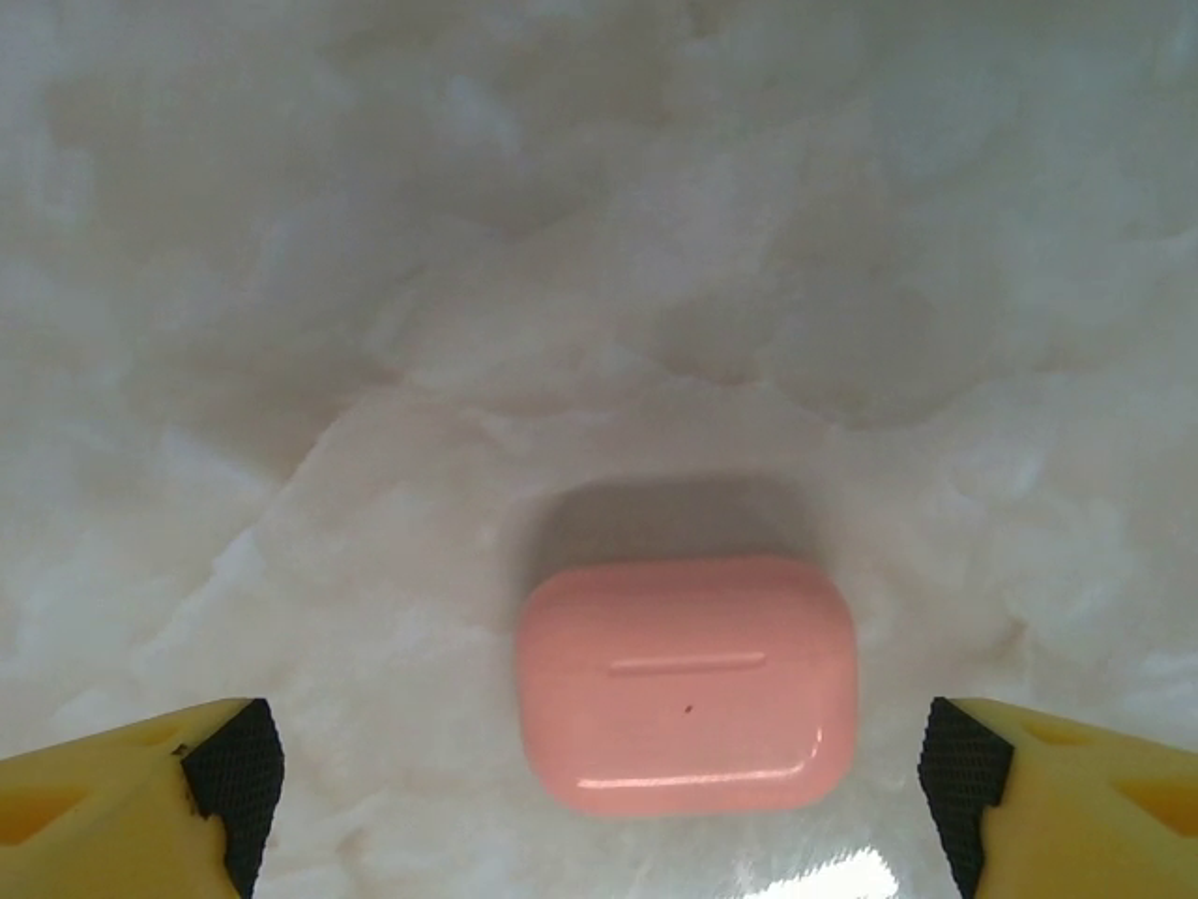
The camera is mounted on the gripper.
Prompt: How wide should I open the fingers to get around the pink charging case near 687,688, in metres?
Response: 0.057

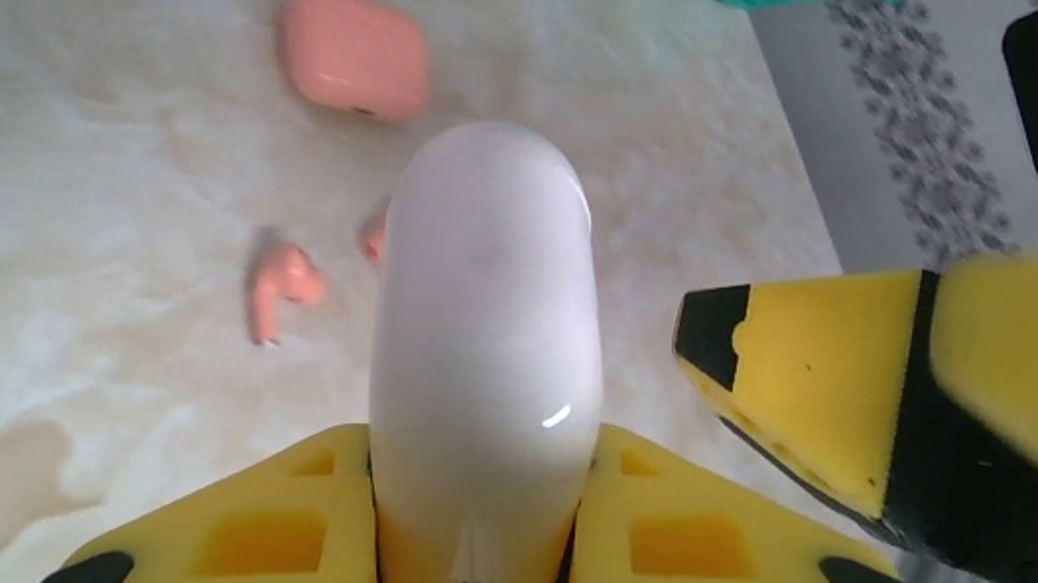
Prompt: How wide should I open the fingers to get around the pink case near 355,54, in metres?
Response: 0.057

